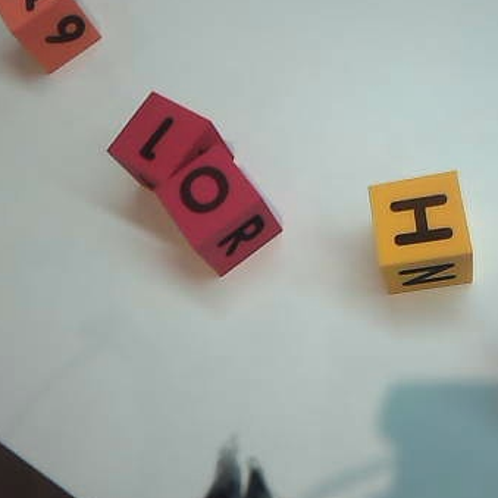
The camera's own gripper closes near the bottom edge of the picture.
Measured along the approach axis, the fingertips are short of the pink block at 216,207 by 275 millimeters.
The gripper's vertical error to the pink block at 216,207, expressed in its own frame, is 115 millimeters down.
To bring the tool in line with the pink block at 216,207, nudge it left.
